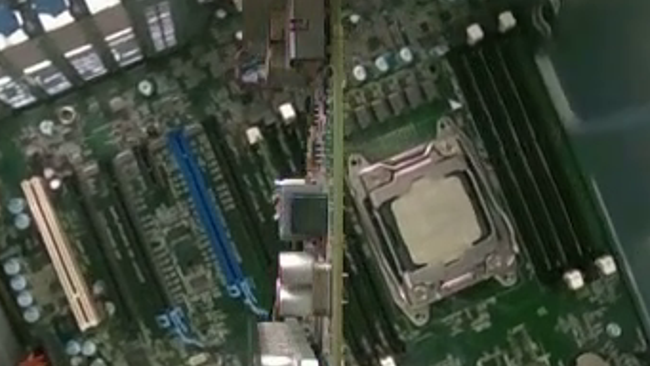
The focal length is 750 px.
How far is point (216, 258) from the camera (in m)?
0.42
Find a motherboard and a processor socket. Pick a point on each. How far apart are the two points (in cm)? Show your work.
Motherboard: at (124, 193), depth: about 41.4 cm
Processor socket: at (433, 220), depth: about 41.9 cm
Offset across the image: about 17.2 cm
Depth offset = 41.9 - 41.4 = 0.5 cm
Total distance = sqrt(offset across the image^2 + depth offset^2) = sqrt(17.2^2 + 0.5^2) = 17.2 cm
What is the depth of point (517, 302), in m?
0.43
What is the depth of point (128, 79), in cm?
42.0
